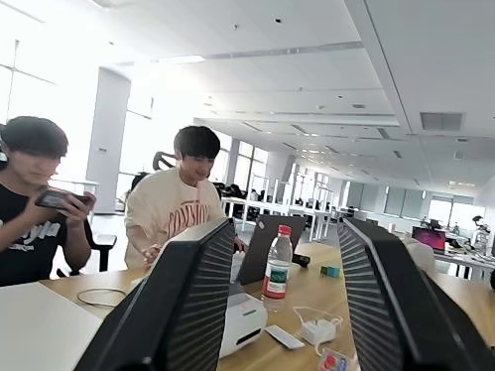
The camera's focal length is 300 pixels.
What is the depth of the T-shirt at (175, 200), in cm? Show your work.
Real span: about 36.7 cm
Edges: (125, 224), (212, 184)
Span in pixels = sqrt((212 - 125)^2 + (224 - 184)^2) = 96 px
Depth = focal length * real span / span in pixels = 300 * 36.7 / 96 = 114.7 cm
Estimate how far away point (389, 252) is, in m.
0.068
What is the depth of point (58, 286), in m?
0.714
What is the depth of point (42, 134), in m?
0.840
